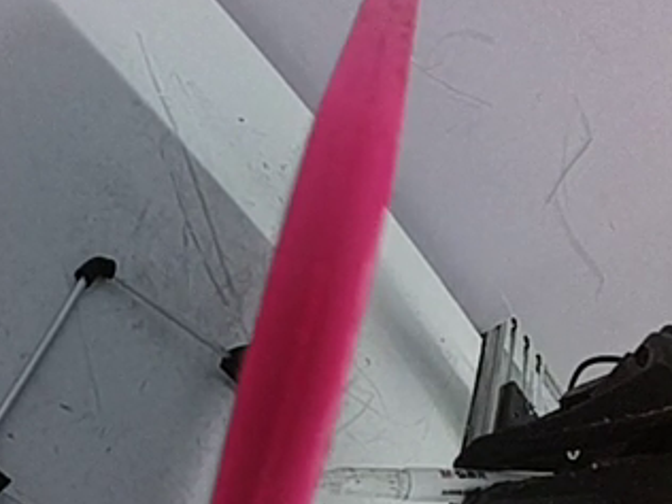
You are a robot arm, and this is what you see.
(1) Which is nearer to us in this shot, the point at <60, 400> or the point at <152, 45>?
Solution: The point at <60, 400>
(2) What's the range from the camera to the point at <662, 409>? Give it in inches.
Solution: 8.5 inches
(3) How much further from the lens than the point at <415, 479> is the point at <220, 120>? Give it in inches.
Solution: 15.0 inches
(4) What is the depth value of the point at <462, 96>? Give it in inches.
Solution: 28.5 inches
